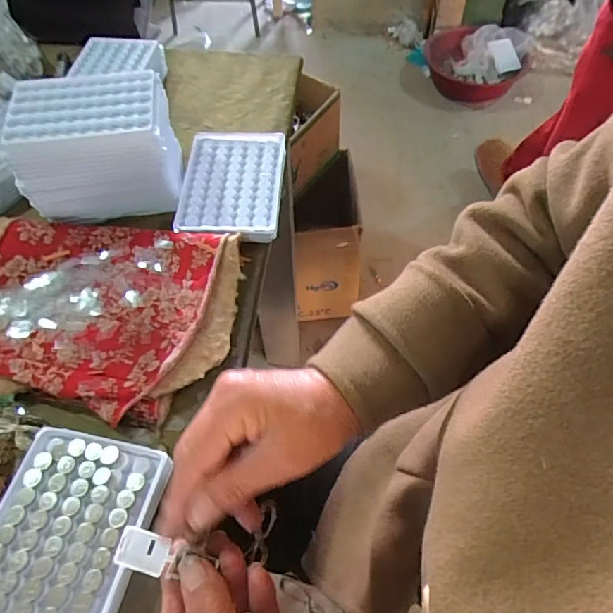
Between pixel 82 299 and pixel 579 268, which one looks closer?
pixel 579 268

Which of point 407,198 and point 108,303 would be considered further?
point 407,198

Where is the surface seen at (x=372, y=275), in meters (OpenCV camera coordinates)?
(0.177, -0.084, 1.321)

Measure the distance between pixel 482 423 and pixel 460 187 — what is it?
4.777 ft

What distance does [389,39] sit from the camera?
2.005m

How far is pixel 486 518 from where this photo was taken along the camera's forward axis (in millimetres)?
194

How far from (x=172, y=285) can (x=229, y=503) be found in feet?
0.685

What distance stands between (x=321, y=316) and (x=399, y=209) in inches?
17.69

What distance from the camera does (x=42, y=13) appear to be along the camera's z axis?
33.70 inches

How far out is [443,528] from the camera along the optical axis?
212 millimetres

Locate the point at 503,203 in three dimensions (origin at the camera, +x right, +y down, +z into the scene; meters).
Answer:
(0.137, -0.072, 0.343)

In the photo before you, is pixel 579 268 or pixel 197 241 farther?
pixel 197 241

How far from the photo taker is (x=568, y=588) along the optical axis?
0.561 feet

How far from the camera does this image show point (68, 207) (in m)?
0.452

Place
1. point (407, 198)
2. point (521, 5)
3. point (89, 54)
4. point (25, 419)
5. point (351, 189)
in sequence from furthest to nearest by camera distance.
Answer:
point (521, 5) > point (407, 198) > point (351, 189) > point (89, 54) > point (25, 419)

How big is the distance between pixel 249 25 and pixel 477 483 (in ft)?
7.374

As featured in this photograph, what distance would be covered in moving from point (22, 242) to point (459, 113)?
1630 millimetres

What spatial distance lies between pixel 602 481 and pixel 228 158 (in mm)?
423

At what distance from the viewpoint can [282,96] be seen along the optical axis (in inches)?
23.03

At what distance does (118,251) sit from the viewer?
436mm

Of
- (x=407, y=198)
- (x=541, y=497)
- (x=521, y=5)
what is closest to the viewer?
(x=541, y=497)

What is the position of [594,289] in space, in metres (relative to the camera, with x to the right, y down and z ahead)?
(0.107, -0.006, 0.183)

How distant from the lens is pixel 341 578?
39.2 centimetres
